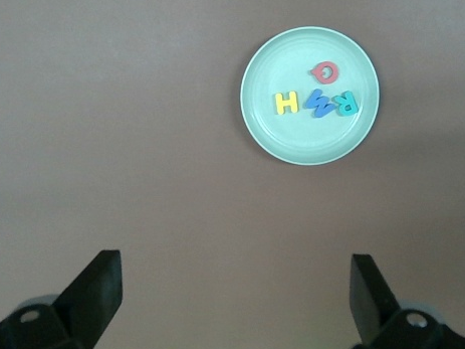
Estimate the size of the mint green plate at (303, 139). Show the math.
True size ≈ 20.0 cm
Edge pixels: (240, 96), (379, 96)
Size in the image = 379 - 240 = 139 px
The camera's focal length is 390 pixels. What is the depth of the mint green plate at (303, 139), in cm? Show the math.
Distance from the camera = focal length · true size / size in the image = 390 · 20.0 / 139 = 56.1 cm
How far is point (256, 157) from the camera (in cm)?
60.1
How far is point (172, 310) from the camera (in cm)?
64.5
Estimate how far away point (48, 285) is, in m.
0.639
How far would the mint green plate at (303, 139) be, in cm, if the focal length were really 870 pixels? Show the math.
Distance from the camera = focal length · true size / size in the image = 870 · 20.0 / 139 = 125.2 cm
